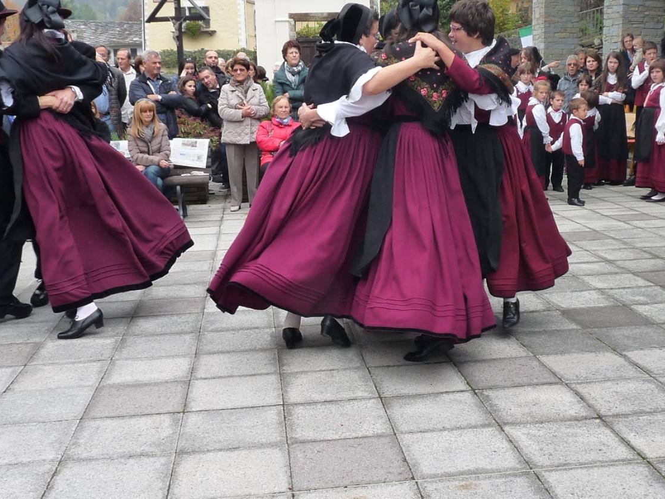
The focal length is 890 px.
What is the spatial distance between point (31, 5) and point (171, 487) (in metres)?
2.88

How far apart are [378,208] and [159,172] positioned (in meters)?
5.58

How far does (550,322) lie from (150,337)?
2.12 m

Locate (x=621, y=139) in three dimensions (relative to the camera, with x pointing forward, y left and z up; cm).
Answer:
(1137, -374, 142)

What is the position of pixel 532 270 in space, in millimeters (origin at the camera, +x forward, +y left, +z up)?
(4461, -1007, -106)

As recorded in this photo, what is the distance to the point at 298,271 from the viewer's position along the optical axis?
399cm

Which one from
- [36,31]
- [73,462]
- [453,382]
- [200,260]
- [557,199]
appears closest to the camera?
[73,462]

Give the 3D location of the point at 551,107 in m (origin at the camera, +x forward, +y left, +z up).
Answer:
(10.51, -2.61, 1.70)

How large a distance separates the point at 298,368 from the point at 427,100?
4.45ft

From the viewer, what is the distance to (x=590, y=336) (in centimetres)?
445

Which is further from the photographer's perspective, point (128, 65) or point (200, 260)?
point (128, 65)

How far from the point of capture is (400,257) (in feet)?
12.7

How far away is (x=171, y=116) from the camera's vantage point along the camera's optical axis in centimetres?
1055

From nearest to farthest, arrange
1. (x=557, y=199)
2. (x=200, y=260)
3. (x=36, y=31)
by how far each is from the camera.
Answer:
(x=36, y=31)
(x=200, y=260)
(x=557, y=199)

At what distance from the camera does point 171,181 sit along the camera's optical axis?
9393 mm

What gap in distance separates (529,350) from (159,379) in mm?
1729

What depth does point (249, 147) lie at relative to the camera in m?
9.90

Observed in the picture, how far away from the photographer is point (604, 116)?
11296mm

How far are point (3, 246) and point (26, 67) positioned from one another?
3.40 ft

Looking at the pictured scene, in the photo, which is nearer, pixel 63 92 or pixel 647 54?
pixel 63 92

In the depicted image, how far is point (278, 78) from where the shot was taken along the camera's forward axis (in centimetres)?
1095

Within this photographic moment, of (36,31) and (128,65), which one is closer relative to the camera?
(36,31)

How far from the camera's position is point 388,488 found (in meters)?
2.83
